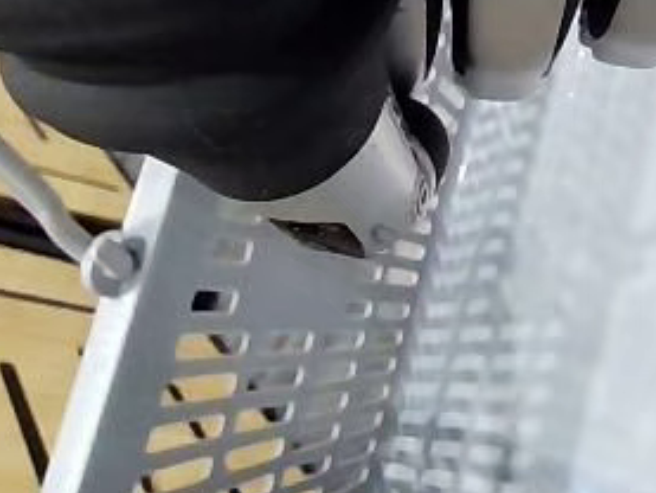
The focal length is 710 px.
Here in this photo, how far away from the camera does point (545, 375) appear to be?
0.323 metres

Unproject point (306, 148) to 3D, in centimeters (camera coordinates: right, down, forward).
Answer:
(-0.2, -1.1, 7.8)

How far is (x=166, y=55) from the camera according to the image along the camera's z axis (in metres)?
0.063

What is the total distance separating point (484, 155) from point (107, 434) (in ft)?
0.672

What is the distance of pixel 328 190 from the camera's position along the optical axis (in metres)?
0.100

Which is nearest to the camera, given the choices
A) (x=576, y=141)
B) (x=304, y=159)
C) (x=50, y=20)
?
(x=50, y=20)

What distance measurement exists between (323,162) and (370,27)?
18mm

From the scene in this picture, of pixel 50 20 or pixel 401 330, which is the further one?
pixel 401 330

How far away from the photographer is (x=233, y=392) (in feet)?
0.836

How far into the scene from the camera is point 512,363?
0.331 meters

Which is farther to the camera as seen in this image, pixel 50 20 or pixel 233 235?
pixel 233 235

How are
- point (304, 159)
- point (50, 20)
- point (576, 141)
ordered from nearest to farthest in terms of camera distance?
1. point (50, 20)
2. point (304, 159)
3. point (576, 141)

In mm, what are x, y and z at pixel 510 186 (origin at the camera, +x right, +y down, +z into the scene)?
(88, -30, 338)

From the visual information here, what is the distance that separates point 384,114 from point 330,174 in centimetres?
1.1

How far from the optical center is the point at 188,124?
7.2cm

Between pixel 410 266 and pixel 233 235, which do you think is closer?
pixel 233 235

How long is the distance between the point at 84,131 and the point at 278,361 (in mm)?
209

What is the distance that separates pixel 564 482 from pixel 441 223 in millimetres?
127

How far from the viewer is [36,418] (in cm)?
79.5

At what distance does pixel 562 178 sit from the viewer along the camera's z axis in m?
0.326

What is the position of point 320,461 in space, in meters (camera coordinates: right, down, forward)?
(-0.003, 0.089, 0.311)

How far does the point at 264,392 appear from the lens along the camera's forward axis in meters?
0.271

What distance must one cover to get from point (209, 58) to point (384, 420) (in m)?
0.304
